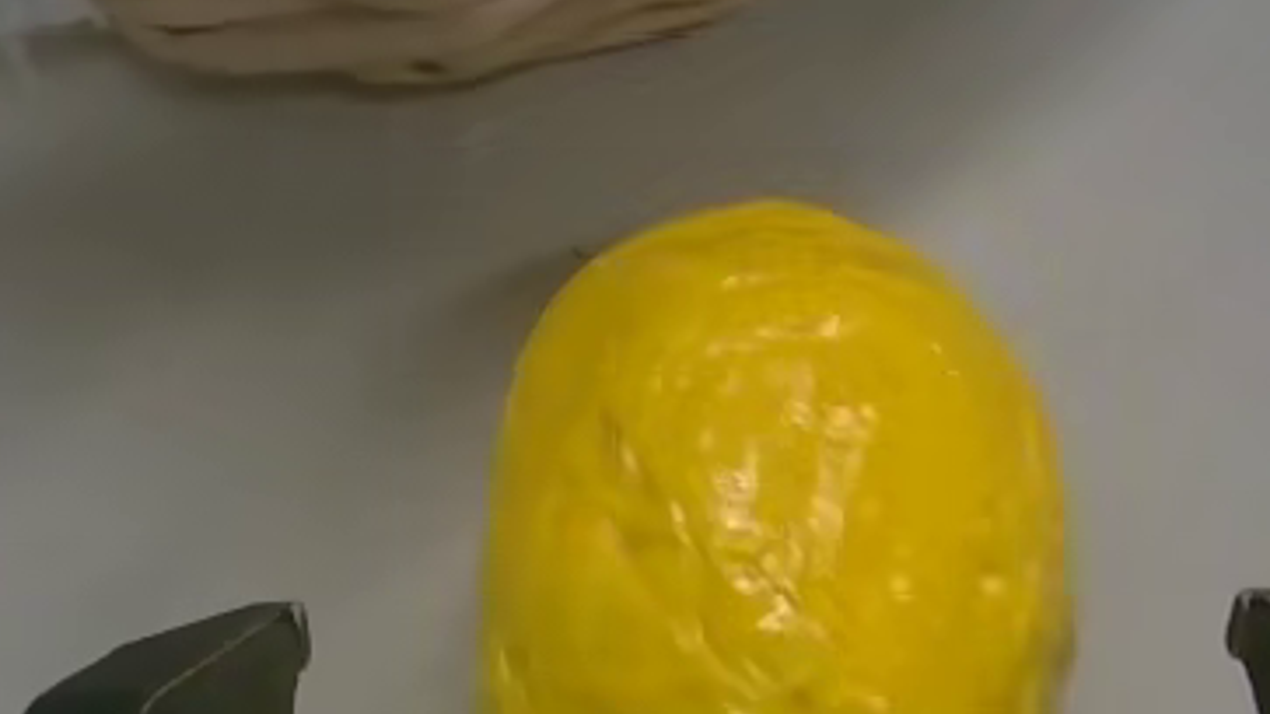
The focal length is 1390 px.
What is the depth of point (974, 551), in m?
0.097
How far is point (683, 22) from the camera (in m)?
0.169
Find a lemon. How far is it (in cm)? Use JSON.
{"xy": [774, 628], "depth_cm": 9.2}
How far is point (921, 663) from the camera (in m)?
0.093
